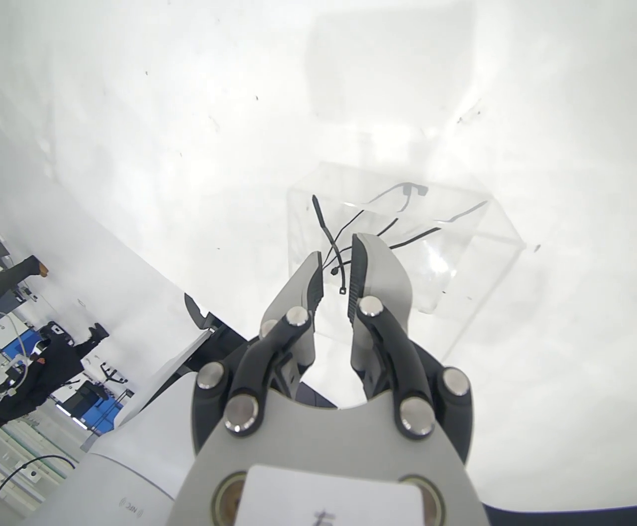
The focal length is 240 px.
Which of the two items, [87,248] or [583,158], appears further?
[87,248]

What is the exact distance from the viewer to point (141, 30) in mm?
117

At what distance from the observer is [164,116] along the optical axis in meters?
0.143

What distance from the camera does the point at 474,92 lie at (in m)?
0.094

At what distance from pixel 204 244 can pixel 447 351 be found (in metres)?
0.215

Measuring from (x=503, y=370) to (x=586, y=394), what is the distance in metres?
0.061

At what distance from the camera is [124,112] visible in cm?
15.1

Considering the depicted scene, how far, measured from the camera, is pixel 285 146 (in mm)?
131

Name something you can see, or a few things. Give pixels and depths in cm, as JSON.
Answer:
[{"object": "box", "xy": [464, 259], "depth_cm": 13.5}]

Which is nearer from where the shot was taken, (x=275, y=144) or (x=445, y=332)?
(x=275, y=144)

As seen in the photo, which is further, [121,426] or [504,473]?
[121,426]

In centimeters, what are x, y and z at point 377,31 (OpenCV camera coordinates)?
(1.8, -9.0, 9.2)

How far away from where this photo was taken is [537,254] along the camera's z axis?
12.1 cm

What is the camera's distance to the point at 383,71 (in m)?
0.099

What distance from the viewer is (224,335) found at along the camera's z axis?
0.835m

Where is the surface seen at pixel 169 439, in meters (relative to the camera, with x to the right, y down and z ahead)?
(-0.294, 0.330, 0.392)

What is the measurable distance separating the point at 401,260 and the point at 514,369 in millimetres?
121

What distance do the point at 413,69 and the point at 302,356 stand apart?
122mm
